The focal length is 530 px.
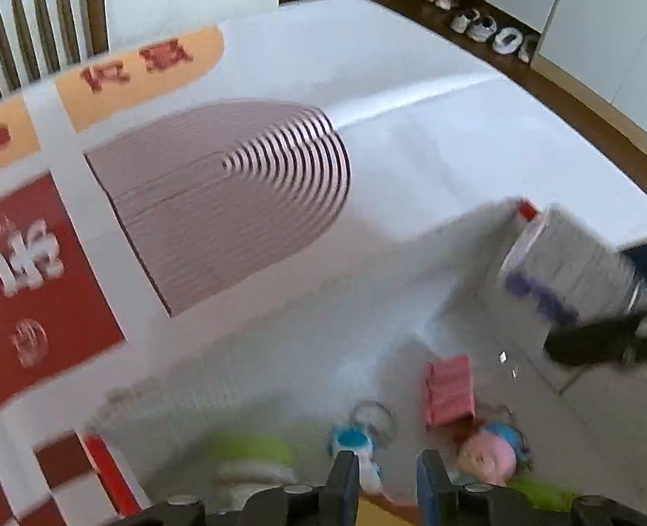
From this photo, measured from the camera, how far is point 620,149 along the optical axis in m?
1.848

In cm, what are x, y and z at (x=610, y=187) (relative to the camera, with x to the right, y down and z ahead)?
(30.5, -9.0, 50.4)

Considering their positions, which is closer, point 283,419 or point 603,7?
point 283,419

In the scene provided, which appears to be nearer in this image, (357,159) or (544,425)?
(544,425)

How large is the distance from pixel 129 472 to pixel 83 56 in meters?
1.228

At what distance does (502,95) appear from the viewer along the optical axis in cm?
57.9

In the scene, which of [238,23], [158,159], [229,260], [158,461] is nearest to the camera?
[158,461]

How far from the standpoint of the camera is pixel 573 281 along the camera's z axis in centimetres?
17.9

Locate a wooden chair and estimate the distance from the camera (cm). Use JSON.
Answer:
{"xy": [14, 24], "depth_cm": 96.7}

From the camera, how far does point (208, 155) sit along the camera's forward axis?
0.469m

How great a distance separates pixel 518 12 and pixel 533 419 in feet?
7.364

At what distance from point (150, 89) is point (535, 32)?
2.097 metres

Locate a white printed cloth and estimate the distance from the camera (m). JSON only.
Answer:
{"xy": [111, 236], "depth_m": 0.406}

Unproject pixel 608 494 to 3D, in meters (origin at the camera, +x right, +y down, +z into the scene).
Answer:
(0.194, 0.155, 0.297)

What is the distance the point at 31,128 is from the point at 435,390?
0.483 meters

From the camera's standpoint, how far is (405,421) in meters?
0.326

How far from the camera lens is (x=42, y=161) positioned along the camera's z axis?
462 millimetres

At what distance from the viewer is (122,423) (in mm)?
225

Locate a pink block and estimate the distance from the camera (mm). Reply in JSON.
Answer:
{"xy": [449, 392], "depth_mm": 320}

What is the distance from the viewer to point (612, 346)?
0.155m
